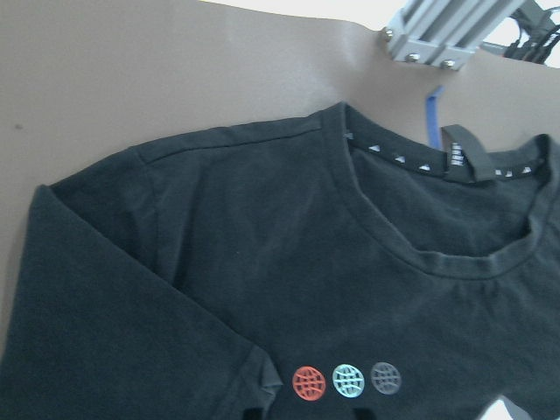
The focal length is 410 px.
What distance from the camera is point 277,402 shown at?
229 millimetres

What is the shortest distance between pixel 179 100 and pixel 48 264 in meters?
0.13

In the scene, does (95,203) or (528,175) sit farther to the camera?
(528,175)

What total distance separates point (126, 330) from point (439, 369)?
0.20 m

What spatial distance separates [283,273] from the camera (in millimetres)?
255

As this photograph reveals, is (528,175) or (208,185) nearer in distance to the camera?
(208,185)

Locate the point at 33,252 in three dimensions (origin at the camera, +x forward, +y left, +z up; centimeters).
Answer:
(21.6, 13.1, -2.1)

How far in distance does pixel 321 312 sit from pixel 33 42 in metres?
0.25

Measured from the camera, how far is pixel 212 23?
30.6 cm

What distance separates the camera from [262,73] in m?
0.30

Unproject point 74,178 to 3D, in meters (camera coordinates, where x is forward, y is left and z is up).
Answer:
(0.236, 0.119, 0.019)

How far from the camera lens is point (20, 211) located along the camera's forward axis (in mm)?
226

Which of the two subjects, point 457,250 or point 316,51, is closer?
point 457,250

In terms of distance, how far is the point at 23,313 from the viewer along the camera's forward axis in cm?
20.7

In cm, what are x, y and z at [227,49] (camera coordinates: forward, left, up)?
(30.3, 4.0, 12.1)

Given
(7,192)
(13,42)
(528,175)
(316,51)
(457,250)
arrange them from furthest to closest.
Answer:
(528,175), (316,51), (457,250), (13,42), (7,192)

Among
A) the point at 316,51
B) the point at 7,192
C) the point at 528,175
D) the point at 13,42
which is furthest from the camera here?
the point at 528,175

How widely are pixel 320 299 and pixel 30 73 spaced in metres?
0.23

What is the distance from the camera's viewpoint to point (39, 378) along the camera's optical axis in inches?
7.90

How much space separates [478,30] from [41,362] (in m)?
0.37

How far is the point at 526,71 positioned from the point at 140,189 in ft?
1.27

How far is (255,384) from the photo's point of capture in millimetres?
229

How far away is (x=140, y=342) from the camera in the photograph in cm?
21.7
